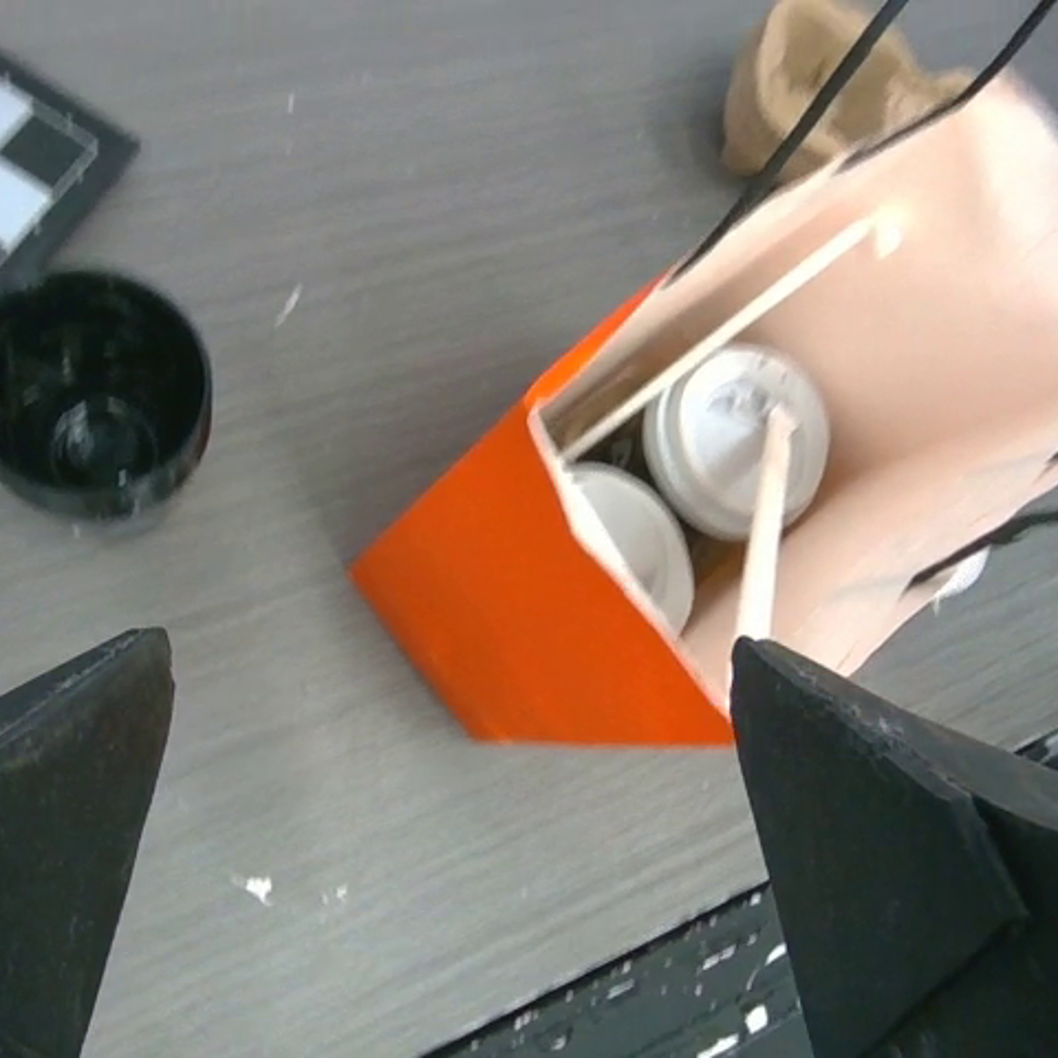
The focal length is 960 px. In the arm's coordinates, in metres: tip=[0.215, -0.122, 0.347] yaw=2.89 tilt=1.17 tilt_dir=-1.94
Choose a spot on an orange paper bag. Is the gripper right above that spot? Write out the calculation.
Orange paper bag: at (942, 274)
Spot straight below the gripper: (274, 756)
Offset right in the picture ≈ 0.221 m
Offset up in the picture ≈ 0.170 m
Picture right, in the arm's axes = (cos(yaw), sin(yaw)) = (cos(2.89), sin(2.89)) = (-0.969, 0.249)
Picture up, in the arm's axes = (-sin(yaw), cos(yaw)) = (-0.249, -0.969)
Move = offset right · picture right + offset up · picture up = 0.221 · (-0.969, 0.249) + 0.170 · (-0.249, -0.969) = (-0.256, -0.110) m
Goal = tip + move = (0.215, -0.122) + (-0.256, -0.110) = (-0.041, -0.232) m
Distance to move = √((-0.256)² + (-0.110)²) = 0.279 m
Lined up (within 0.02 m)? 0.279 ≥ 0.02, so no
